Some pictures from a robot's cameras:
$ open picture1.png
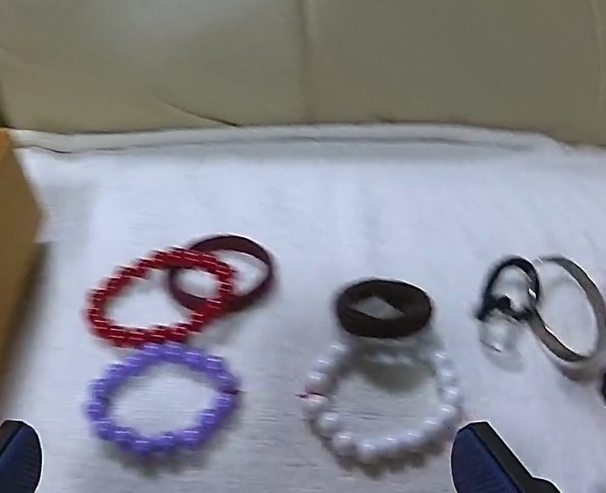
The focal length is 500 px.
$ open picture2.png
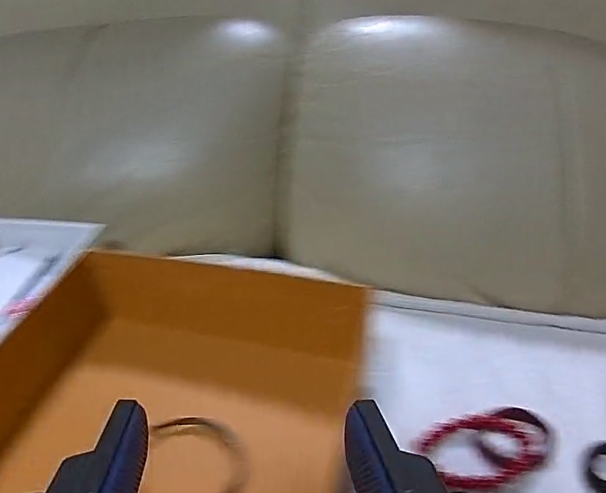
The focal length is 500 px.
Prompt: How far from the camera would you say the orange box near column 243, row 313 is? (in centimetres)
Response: 31.7 centimetres.

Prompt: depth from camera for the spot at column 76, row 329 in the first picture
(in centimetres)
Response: 21.1 centimetres.

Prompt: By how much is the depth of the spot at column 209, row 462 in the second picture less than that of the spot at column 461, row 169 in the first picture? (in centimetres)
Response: 9.2 centimetres.

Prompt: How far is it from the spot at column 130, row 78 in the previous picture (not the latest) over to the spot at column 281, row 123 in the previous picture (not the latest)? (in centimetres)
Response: 11.4 centimetres.

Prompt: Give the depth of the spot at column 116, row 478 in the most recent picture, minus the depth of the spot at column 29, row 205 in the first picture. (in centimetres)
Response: -14.3 centimetres.

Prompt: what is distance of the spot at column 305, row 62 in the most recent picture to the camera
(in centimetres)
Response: 47.5 centimetres.

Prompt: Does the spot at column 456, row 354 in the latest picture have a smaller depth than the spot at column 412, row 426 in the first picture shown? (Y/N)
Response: N.

